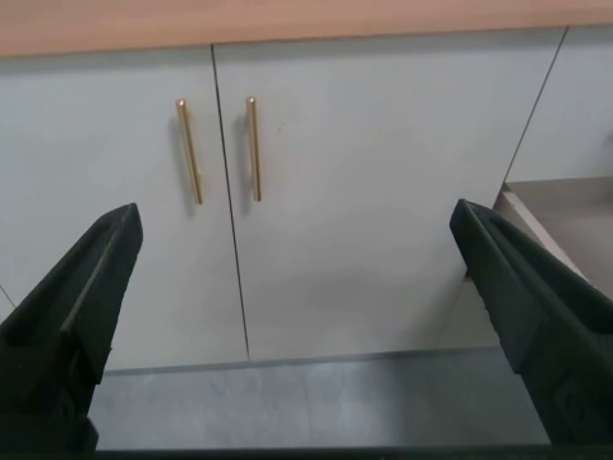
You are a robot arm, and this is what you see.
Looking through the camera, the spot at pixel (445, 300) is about 84.1 centimeters away.
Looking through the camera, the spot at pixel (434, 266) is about 76.2 centimeters away.
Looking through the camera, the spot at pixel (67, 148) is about 49.6 centimeters away.
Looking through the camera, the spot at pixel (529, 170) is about 64.3 centimeters away.
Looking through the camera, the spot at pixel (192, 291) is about 71.6 centimeters away.
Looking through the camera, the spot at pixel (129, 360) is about 83.5 centimeters away.
